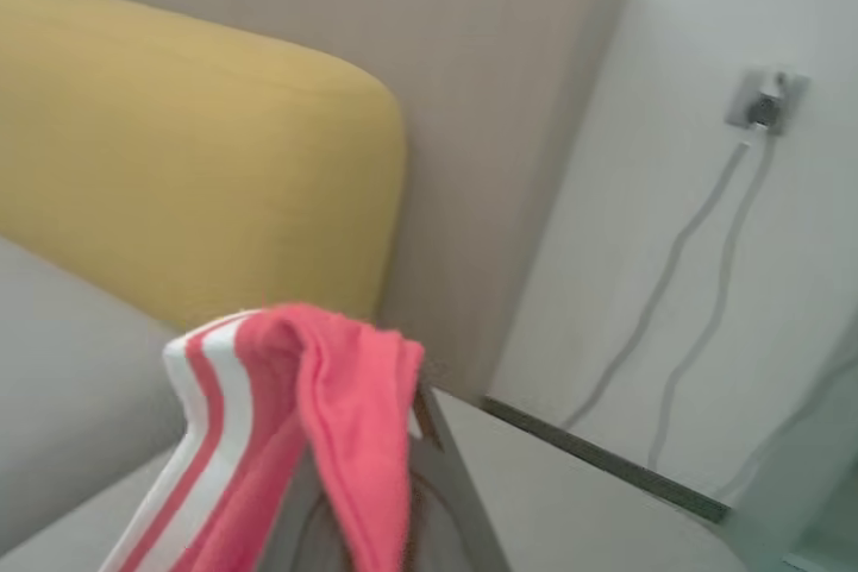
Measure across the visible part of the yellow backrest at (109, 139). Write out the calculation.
True size ≈ 39.1 cm
Opposite edges: (75, 272), (144, 6)
Size in the image = √((144 - 75)² + (272 - 6)²) = 275 px
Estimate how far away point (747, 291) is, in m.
0.975
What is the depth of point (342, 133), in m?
0.743
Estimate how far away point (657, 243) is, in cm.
102.5
